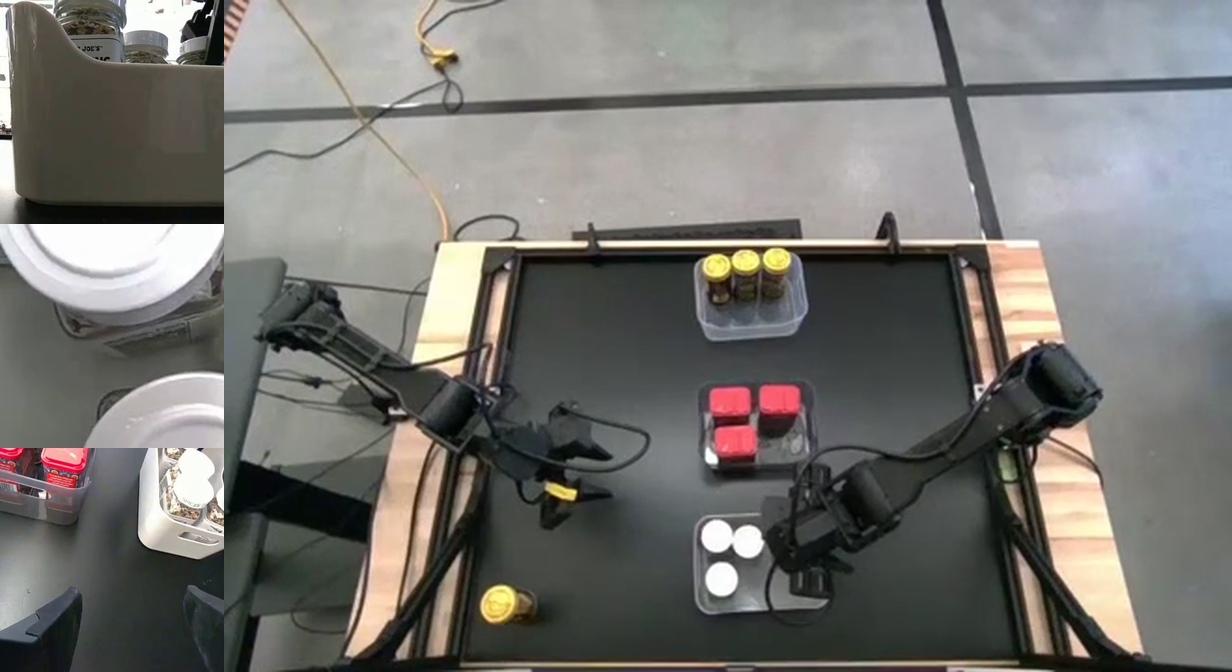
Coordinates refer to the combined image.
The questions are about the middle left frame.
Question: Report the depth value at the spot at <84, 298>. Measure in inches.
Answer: 3.4 in

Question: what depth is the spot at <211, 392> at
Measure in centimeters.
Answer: 8.2 cm

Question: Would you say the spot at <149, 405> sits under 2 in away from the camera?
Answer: No

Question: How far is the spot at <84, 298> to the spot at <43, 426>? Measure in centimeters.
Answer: 12.0 cm

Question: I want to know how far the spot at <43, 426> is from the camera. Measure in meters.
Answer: 0.197 m

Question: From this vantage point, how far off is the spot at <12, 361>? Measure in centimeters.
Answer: 20.2 cm

